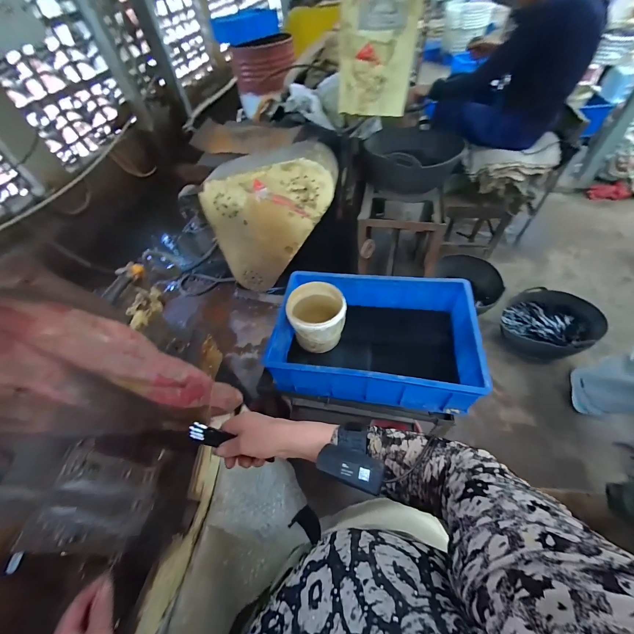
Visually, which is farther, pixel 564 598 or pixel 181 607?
pixel 181 607

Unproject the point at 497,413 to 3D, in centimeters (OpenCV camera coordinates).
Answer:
(81.4, 43.5, 128.3)

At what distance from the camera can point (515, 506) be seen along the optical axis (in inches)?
8.27

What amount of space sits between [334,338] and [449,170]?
1022 mm

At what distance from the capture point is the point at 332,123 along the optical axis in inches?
44.77

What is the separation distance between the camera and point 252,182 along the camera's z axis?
1123 mm

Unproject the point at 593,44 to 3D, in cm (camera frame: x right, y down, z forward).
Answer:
(108.9, -107.3, 111.8)

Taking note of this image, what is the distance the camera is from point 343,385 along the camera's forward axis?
712 mm

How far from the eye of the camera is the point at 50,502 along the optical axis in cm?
46.7

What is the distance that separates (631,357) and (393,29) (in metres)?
1.386

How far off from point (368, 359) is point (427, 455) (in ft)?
1.665

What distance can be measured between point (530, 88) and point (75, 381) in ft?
6.084

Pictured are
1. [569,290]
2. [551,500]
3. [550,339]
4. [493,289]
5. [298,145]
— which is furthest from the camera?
[569,290]

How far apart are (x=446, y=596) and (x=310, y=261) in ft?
4.519

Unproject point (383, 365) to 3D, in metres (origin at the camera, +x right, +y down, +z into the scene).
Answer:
(0.186, 0.136, 0.792)

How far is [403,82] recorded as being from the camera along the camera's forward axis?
2.728 feet

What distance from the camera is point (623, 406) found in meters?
1.141

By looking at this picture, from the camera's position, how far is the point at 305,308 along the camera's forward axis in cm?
80.2

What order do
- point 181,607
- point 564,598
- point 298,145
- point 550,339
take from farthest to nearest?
point 550,339, point 298,145, point 181,607, point 564,598

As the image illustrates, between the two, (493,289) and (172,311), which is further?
(172,311)

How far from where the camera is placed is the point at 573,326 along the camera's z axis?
139.6cm

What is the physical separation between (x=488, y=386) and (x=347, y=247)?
1029 millimetres
